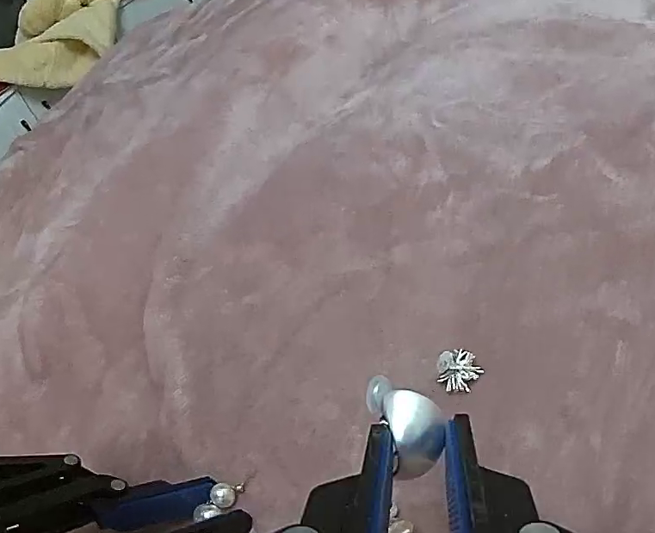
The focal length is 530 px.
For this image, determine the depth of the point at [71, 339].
12.4 inches
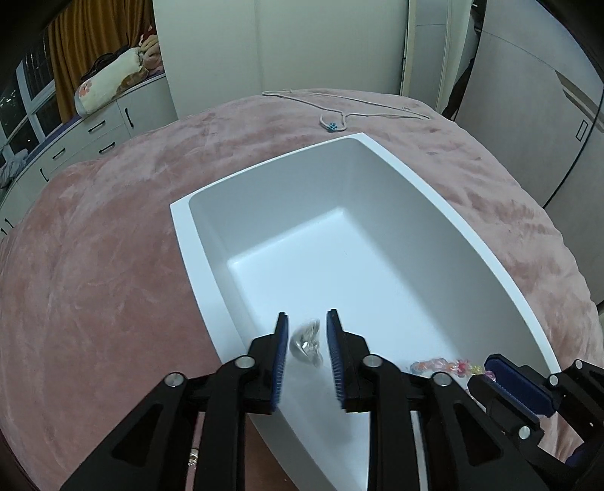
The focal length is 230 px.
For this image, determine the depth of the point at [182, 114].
29.8 inches
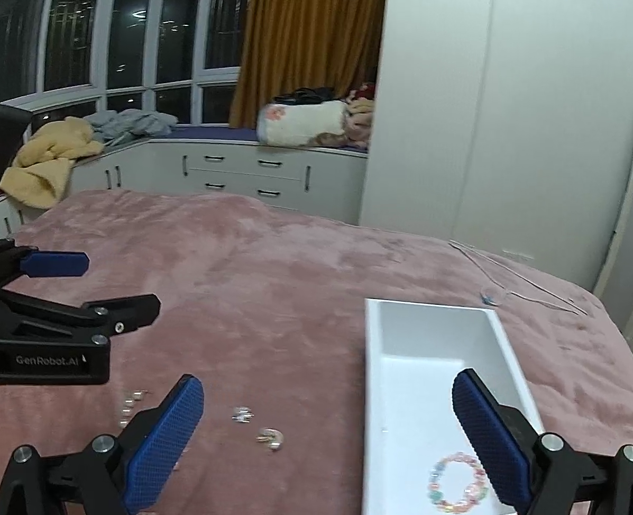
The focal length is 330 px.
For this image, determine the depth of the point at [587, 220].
42.4 inches
